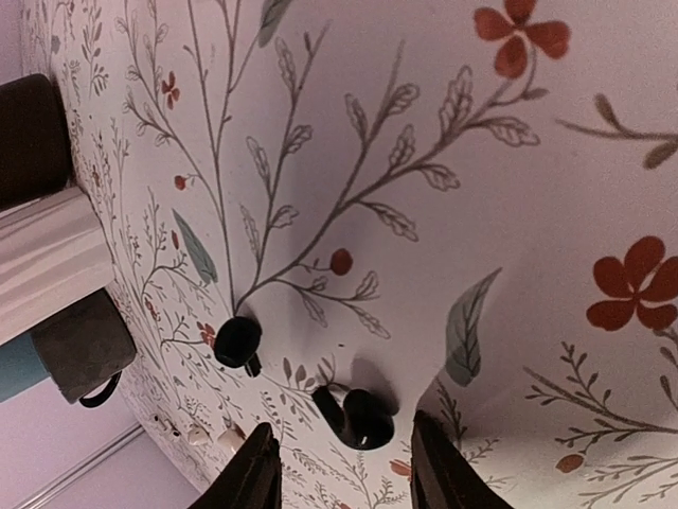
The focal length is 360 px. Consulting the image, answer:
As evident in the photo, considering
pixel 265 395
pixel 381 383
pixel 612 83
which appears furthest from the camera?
pixel 265 395

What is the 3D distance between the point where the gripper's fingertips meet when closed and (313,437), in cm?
5.3

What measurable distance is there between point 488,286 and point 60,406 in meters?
0.92

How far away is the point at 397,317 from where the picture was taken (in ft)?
0.27

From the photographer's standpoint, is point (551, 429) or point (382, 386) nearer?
point (551, 429)

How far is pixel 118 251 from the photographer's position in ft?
0.68

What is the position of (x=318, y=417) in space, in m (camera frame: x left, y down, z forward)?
(0.008, 0.062, 0.127)

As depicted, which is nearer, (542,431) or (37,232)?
(542,431)

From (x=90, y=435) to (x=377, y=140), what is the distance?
1.06 m

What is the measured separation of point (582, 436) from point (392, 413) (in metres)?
0.05

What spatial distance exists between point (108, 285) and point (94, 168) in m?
0.14

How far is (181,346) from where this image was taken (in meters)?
0.20

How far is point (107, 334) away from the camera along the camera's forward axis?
271 mm

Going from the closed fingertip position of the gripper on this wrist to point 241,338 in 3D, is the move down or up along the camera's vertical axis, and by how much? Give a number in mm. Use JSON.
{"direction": "up", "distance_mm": 23}

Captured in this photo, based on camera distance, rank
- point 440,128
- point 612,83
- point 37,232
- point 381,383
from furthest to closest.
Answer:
point 37,232 > point 381,383 > point 440,128 > point 612,83

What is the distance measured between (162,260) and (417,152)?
13.9 centimetres

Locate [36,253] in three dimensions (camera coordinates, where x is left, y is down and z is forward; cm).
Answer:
(19.4, 0.1, 17.4)

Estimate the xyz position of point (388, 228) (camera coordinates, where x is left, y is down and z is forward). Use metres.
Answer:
(-0.010, -0.005, 0.074)

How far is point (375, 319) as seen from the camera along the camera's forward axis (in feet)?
0.28

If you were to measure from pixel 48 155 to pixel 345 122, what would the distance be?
0.24m

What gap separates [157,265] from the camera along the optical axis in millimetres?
167

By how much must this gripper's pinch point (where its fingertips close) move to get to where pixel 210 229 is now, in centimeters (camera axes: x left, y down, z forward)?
(4.6, -6.0, 2.5)

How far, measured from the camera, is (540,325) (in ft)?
0.20

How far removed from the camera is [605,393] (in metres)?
0.06

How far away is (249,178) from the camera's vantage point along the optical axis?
9.4 cm

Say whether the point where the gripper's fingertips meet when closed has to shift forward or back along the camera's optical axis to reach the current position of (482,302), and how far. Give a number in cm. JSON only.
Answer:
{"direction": "back", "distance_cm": 2.6}

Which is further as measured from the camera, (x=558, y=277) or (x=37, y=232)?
(x=37, y=232)
